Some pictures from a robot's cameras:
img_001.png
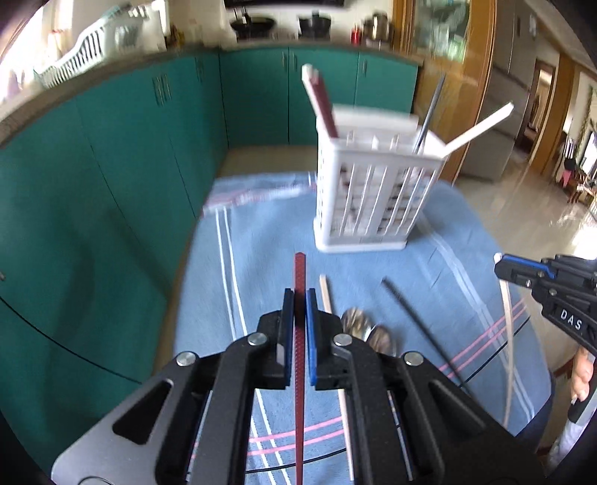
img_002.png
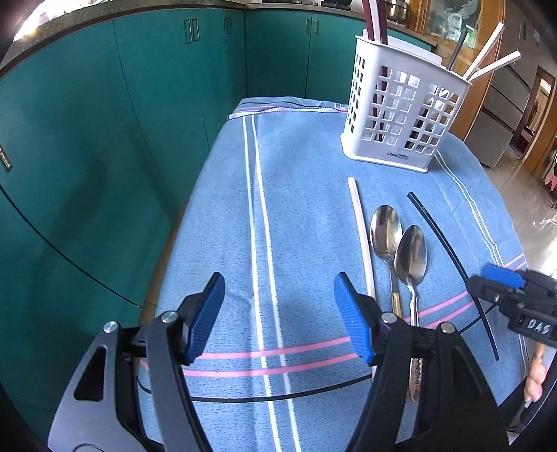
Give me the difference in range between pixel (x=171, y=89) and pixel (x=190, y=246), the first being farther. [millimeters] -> 343 millimetres
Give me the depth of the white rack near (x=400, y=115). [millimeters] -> 201 millimetres
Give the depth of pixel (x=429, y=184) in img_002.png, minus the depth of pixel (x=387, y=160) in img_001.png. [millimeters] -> 39 millimetres
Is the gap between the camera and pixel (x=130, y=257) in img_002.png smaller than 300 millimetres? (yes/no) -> No
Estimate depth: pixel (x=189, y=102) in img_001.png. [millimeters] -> 788 millimetres
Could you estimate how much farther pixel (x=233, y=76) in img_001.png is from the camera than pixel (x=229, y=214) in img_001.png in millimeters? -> 767 millimetres
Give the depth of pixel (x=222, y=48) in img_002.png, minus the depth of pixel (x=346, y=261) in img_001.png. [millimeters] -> 471 millimetres
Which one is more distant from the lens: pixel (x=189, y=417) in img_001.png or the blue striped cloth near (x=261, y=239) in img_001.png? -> The blue striped cloth near (x=261, y=239) in img_001.png
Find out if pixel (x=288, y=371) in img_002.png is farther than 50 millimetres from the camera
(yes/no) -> Yes
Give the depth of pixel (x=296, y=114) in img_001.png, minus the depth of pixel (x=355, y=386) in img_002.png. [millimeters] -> 1236 millimetres
